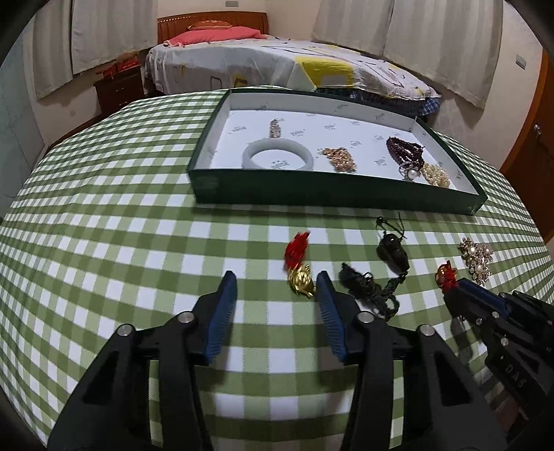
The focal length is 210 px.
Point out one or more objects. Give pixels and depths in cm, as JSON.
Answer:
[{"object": "checked tablecloth", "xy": [104, 250], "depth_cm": 12.8}, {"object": "dark corded pendant", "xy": [390, 250], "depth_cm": 14.0}, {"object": "red knot", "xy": [296, 249], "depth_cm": 13.0}]

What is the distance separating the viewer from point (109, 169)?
19.0cm

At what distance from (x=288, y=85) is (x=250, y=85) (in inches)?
6.45

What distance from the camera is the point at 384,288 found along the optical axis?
0.127 metres

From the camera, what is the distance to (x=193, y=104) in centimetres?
30.4

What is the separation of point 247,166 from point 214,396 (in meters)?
0.179

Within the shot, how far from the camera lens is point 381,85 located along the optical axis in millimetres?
614

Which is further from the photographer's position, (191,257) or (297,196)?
(297,196)

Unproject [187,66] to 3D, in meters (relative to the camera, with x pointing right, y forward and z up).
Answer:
(-0.449, 0.776, 0.781)

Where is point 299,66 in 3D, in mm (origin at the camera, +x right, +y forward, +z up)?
(52, 398, 369)

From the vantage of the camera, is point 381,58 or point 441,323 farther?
point 381,58

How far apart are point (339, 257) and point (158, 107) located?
38.5 cm

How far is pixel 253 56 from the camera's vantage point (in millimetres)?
470

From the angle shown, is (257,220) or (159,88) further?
(159,88)

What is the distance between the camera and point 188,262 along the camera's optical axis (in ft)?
0.436

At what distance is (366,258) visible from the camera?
0.146 metres

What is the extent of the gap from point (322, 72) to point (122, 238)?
55.8 centimetres

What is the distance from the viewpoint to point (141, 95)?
4.591ft
